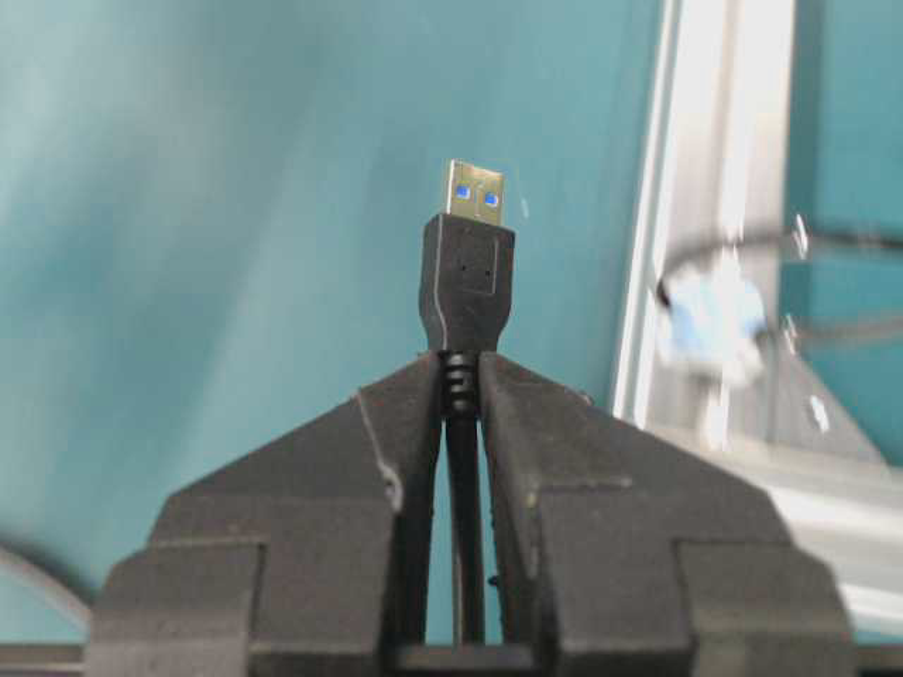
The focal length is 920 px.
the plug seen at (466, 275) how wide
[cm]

It's about 1.6 cm across.

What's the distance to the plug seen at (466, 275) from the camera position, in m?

Maybe 0.165 m.

